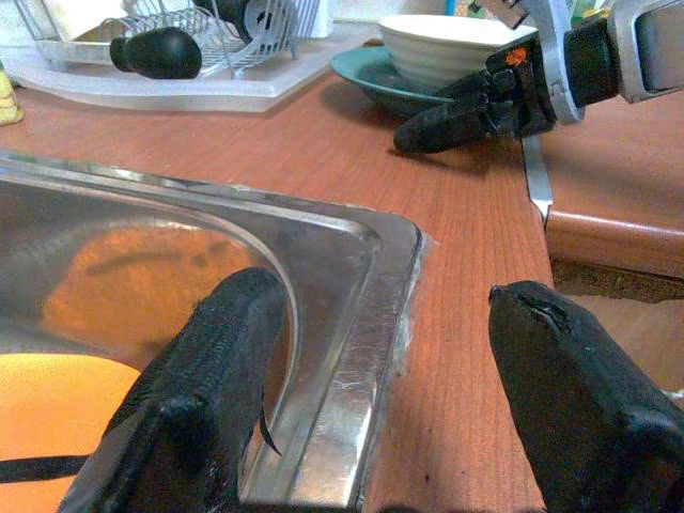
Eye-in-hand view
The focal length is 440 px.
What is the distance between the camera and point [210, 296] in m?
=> About 0.084 meters.
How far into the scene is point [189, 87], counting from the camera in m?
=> About 0.381 meters.
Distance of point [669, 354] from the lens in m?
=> About 0.329 meters.
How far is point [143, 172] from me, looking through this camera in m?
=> About 0.288 meters.
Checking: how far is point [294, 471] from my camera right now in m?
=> About 0.125 meters.
